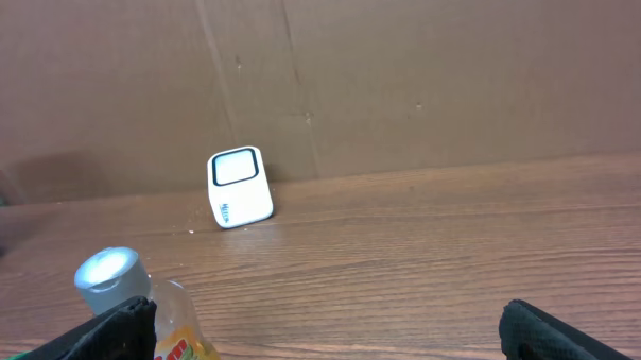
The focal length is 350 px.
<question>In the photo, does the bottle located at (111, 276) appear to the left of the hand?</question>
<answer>yes</answer>
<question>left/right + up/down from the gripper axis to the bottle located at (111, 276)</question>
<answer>4.6 in left, then 1.8 in down</answer>
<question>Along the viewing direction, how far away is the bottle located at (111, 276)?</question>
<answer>roughly 7.0 in</answer>
